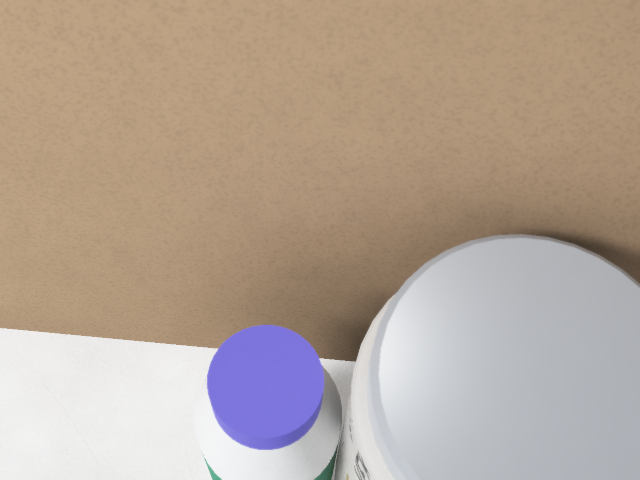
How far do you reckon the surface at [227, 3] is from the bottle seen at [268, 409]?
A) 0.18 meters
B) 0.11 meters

B

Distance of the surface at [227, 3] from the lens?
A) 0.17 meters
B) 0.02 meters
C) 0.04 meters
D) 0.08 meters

A

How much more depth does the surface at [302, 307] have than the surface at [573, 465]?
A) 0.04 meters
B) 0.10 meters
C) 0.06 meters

B

